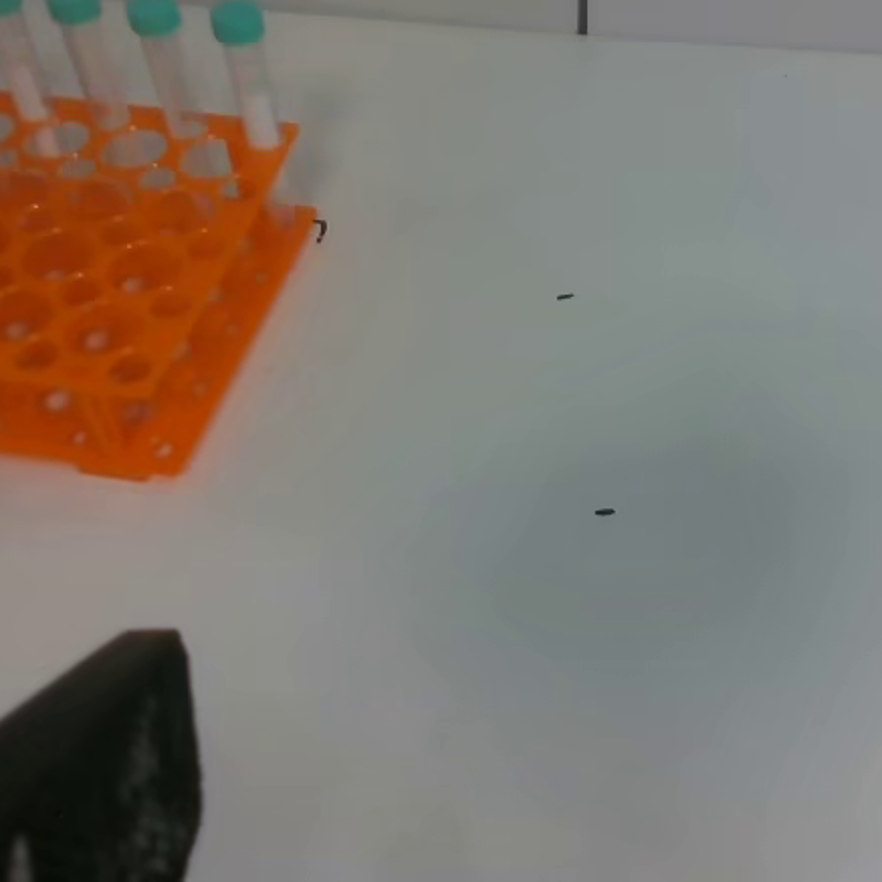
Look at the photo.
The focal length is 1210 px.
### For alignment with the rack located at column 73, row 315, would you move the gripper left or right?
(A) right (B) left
B

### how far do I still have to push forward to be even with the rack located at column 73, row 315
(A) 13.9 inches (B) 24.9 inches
A

